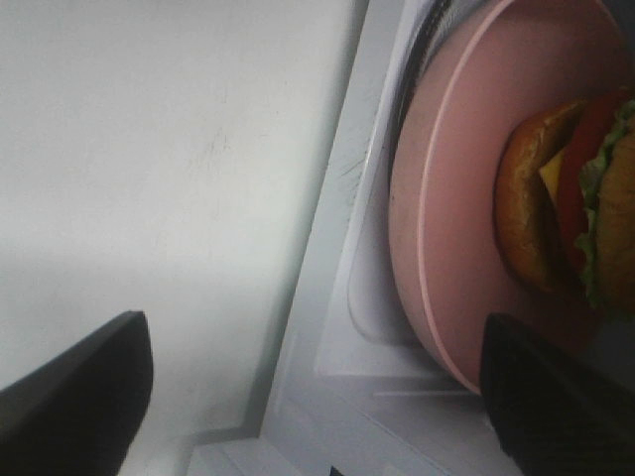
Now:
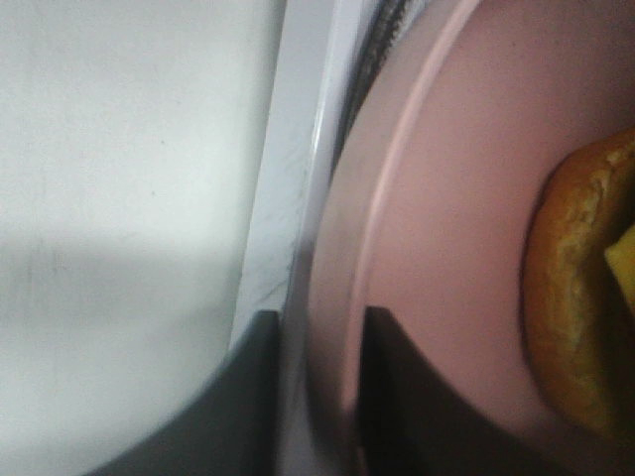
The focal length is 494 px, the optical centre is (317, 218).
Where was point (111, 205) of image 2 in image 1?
[255, 115]
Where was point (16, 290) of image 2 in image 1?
[205, 154]
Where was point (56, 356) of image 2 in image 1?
[219, 197]
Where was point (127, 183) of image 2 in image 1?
[264, 103]
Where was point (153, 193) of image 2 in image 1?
[276, 111]
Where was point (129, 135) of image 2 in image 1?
[269, 74]
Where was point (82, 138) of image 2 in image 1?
[246, 72]
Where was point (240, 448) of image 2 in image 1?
on the gripper
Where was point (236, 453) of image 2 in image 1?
on the gripper
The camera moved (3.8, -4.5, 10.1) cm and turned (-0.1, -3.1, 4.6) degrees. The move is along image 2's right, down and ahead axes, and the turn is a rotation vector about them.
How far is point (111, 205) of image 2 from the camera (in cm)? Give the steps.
Match in image 1: (255, 115)
Lens distortion: small
Corrected for the turn = (255, 115) rotated by (0.1, 3.1, -4.6) degrees = (274, 119)
Disparity in x = 274 - 111 = 163 px
Pixels from centre = 274 - 317 = -43 px
Depth = (focal length * move right - pixels from centre * move ahead) / disparity = (494 * 3.8 - (-43) * 10.1) / 163 = (1877.2 - (-434.3)) / 163 = 2311.5 / 163 = 14.2 cm
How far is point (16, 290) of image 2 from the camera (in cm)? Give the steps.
Match in image 1: (205, 154)
Lens distortion: small
Corrected for the turn = (205, 154) rotated by (0.1, 3.1, -4.6) degrees = (228, 162)
Disparity in x = 228 - 16 = 212 px
Pixels from centre = 228 - 317 = -89 px
Depth = (focal length * move right - pixels from centre * move ahead) / disparity = (494 * 3.8 - (-89) * 10.1) / 212 = (1877.2 - (-898.9)) / 212 = 2776.1 / 212 = 13.1 cm
